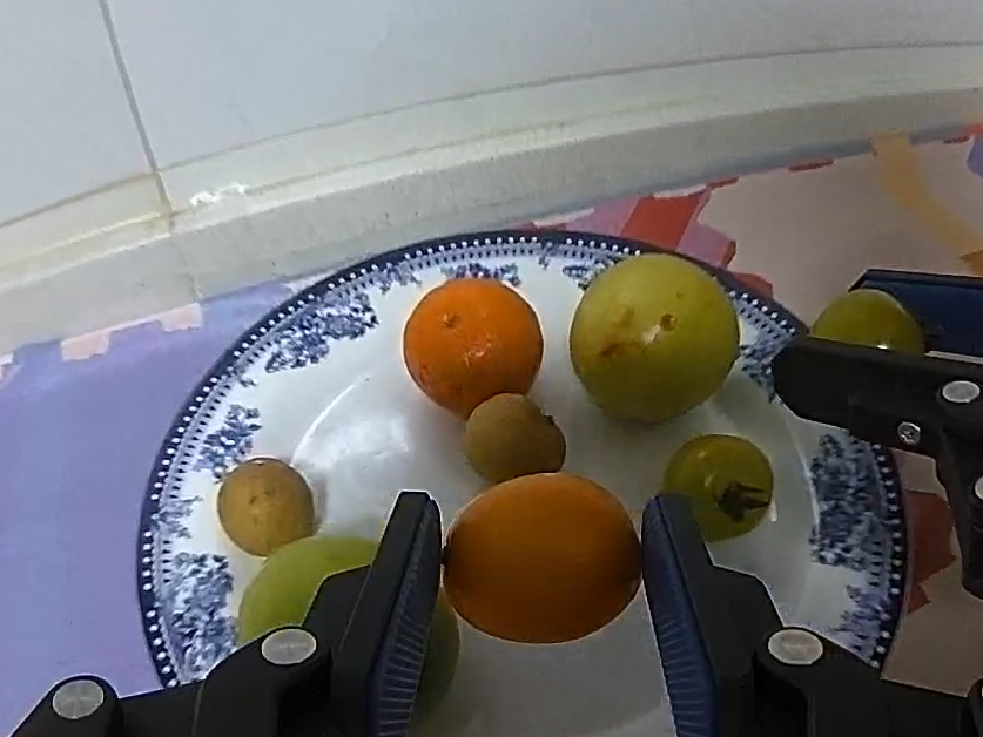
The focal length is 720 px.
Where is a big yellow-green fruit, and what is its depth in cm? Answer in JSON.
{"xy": [655, 337], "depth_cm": 19.1}
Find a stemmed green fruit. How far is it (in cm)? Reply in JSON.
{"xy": [720, 486], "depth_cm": 17.3}
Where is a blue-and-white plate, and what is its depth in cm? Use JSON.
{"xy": [855, 531], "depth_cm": 17.7}
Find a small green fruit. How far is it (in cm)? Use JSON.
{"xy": [869, 319], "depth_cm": 14.7}
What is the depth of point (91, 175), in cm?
22.2
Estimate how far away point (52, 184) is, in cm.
21.7
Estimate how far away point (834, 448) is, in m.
0.198
